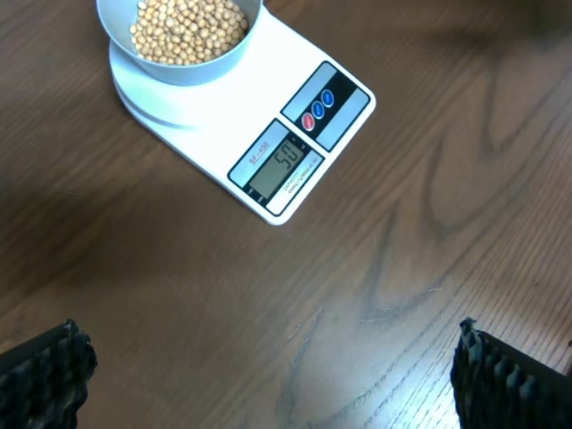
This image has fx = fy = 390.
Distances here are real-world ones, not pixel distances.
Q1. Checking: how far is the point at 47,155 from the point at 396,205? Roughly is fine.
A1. 31 cm

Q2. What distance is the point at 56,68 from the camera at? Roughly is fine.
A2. 35 cm

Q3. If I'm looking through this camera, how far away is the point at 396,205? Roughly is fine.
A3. 35 cm

